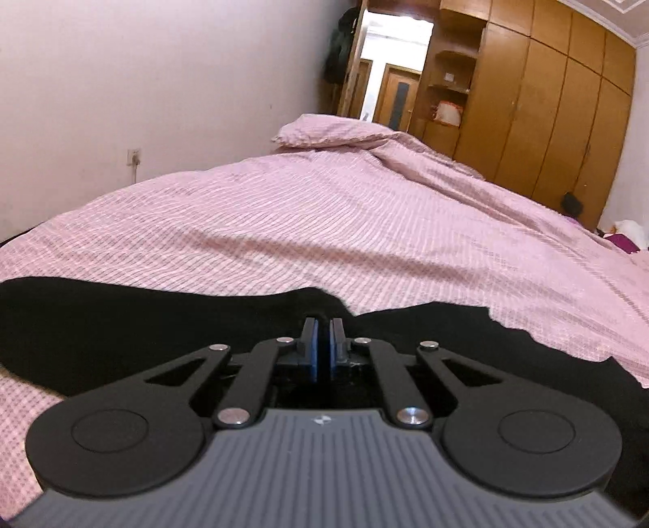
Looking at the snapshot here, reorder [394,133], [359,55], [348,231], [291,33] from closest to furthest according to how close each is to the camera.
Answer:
[348,231]
[394,133]
[291,33]
[359,55]

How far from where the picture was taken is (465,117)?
2.39 metres

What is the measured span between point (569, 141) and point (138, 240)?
3179 millimetres

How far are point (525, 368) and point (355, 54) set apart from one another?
2.98 m

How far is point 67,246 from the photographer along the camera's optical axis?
26.9 centimetres

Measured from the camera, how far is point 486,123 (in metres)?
2.30

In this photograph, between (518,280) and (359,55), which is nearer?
(518,280)

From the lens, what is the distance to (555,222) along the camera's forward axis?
0.85 metres

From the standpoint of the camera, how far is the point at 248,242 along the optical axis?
0.35 metres

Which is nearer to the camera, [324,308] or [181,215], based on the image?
[324,308]

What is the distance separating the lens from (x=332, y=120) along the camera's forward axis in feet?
3.33

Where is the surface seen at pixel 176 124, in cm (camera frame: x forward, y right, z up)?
(150.9, -87.4, 76.7)

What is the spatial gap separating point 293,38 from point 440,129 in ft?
5.29

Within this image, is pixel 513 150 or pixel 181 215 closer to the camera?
pixel 181 215

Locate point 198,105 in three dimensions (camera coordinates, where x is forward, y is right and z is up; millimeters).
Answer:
(1596, -783, 925)

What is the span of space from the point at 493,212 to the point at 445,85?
2483mm

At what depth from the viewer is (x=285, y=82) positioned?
2.28 m

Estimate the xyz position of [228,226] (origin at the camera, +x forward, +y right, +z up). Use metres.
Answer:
(0.385, -0.127, 0.038)

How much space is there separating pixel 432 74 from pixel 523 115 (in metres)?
1.12

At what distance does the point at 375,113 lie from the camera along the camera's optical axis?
326.8 cm

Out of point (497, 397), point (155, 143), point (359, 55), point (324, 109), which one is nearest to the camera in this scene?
point (497, 397)

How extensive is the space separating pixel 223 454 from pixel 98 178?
5.409 ft

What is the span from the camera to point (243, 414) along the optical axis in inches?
2.37
